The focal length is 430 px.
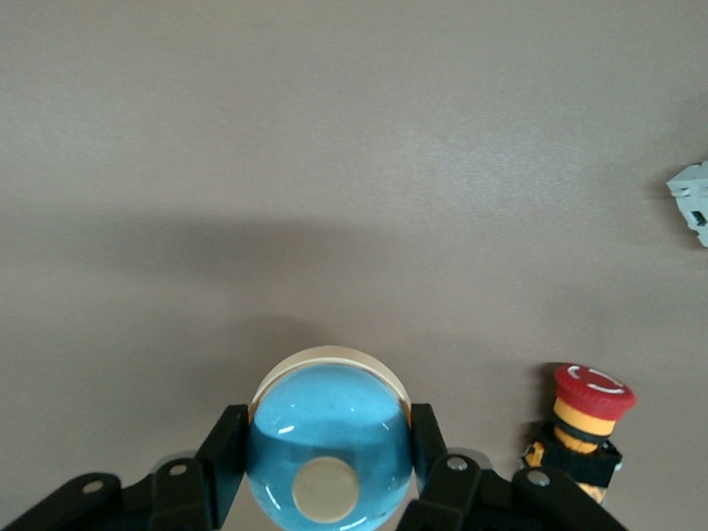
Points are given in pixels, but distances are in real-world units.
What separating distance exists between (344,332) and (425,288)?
0.163 feet

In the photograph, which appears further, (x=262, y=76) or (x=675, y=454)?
(x=675, y=454)

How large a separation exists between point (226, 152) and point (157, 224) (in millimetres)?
53

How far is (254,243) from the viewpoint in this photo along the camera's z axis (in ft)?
0.74

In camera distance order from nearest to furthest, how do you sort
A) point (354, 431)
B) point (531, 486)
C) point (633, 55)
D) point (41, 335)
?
point (531, 486), point (354, 431), point (633, 55), point (41, 335)

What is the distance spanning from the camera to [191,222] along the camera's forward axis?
22.6cm

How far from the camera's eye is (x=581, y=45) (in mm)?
212

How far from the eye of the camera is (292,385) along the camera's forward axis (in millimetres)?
136

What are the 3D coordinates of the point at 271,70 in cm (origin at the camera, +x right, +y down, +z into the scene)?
(-4.3, -10.0, 21.6)

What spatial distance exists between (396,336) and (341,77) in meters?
0.14

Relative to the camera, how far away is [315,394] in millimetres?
131

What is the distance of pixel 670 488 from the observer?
241mm

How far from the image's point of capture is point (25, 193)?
225mm

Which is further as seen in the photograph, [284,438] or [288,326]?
[288,326]

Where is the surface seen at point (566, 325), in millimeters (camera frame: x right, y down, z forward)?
(113, 32, 230)

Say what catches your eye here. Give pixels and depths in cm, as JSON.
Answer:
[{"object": "blue bell", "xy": [331, 444], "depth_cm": 12.5}]

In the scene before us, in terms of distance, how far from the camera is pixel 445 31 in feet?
0.70

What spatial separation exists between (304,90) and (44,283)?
175 millimetres
